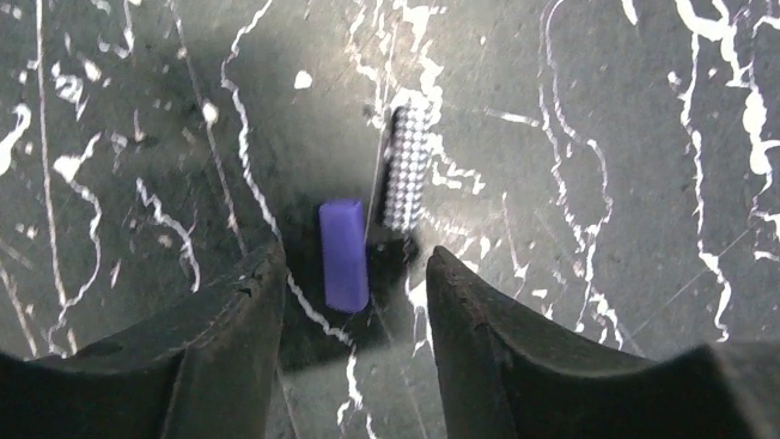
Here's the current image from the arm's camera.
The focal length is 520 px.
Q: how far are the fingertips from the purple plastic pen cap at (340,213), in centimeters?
approximately 1.5cm
